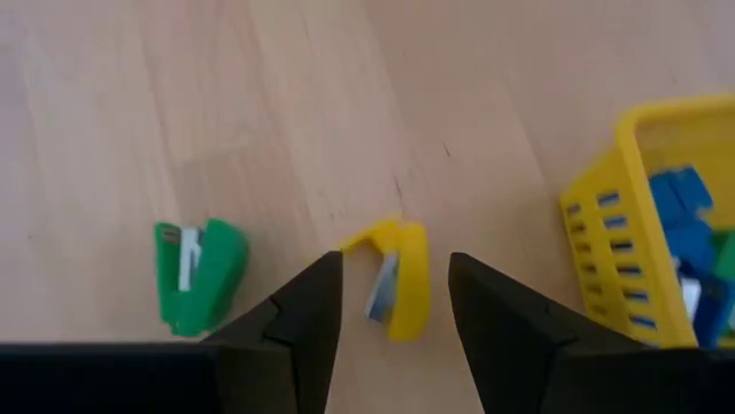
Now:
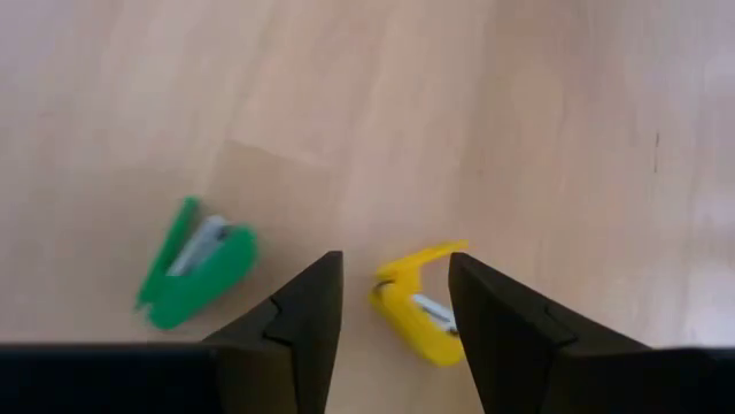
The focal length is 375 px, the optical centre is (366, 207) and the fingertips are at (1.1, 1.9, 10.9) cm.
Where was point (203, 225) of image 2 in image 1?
[184, 239]
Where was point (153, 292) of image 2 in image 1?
[172, 310]
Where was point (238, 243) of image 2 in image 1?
[221, 238]
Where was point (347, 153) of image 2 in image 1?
[275, 120]
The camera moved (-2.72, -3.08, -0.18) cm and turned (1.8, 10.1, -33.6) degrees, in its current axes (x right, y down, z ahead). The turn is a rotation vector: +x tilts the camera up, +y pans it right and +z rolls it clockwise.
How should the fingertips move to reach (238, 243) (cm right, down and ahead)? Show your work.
In image 1: (221, 238)
Lens distortion: small
Corrected for the turn = (221, 238) rotated by (-1.8, -10.1, 33.6) degrees = (147, 139)
Parallax in y = 139 − 243 = -104 px
Pixels from centre = 139 − 207 = -68 px
Depth = (focal length × move down − pixels from centre × move ahead) / parallax = (375 × (-3.08) − (-68) × (-0.18)) / (-104) = (-1155 − 12.24) / (-104) = -1167.24 / (-104) = 11.2 cm
Right of the camera = (x − centre x) × depth / focal length = (238 − 366) × 11.2 / 375 = -3.8 cm
Down from the camera = (y − centre y) × depth / focal length = (243 − 207) × 11.2 / 375 = 1.1 cm
Offset = (right, down, depth) − fingertips = (-3.8, 1.1, 11.2) − (1.1, 1.9, 10.9) = (-4.9, -0.8, 0.3) cm
Would closing now pinch that exact spot? maybe
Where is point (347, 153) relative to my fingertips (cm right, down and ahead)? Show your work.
In image 1: (275, 120)
Lens distortion: small
Corrected for the turn = (275, 120) rotated by (-1.8, -10.1, 33.6) degrees = (270, 72)
Parallax in y = 72 − 153 = -81 px
Pixels from centre = 72 − 207 = -135 px
Depth = (focal length × move down − pixels from centre × move ahead) / parallax = (375 × (-3.08) − (-135) × (-0.18)) / (-81) = (-1155 − 24.3) / (-81) = -1179.3 / (-81) = 14.6 cm
Right of the camera = (x − centre x) × depth / focal length = (347 − 366) × 14.6 / 375 = -0.7 cm
Down from the camera = (y − centre y) × depth / focal length = (153 − 207) × 14.6 / 375 = -2.1 cm
Offset = (right, down, depth) − fingertips = (-0.7, -2.1, 14.6) − (1.1, 1.9, 10.9) = (-1.8, -4.0, 3.7) cm
Would closing now pinch that exact spot? no
